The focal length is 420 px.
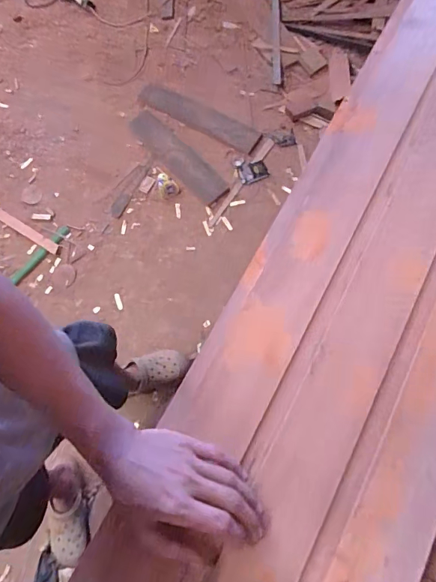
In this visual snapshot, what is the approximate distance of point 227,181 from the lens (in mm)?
1629

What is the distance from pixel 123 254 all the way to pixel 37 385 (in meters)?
1.237

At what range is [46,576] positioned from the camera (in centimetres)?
127.7

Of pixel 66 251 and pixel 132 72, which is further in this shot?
pixel 132 72

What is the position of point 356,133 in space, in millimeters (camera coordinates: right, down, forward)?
(185, -216, 559)

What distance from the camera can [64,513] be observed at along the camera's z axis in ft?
4.113

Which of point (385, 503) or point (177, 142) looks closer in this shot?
point (385, 503)

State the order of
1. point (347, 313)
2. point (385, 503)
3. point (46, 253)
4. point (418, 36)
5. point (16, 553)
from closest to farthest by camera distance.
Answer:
point (385, 503) → point (347, 313) → point (418, 36) → point (16, 553) → point (46, 253)

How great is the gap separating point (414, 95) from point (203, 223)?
1.072 metres

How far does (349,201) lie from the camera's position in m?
0.522

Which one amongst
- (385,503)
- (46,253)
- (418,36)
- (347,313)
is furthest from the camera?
(46,253)

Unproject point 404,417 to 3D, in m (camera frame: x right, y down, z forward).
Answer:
(0.184, 0.120, 0.454)

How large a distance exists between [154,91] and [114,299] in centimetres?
94.3

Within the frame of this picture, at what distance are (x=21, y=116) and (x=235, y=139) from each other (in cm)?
98.1

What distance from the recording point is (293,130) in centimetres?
166.6

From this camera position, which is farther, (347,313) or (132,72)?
(132,72)

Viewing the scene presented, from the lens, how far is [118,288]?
1.558 meters

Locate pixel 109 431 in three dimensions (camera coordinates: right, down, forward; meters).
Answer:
(-0.107, 0.133, 0.423)

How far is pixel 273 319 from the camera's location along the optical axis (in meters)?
0.488

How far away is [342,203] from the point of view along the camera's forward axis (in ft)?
1.708

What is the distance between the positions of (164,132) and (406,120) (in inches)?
52.26

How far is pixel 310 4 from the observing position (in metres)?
1.866

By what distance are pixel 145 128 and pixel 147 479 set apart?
1601mm
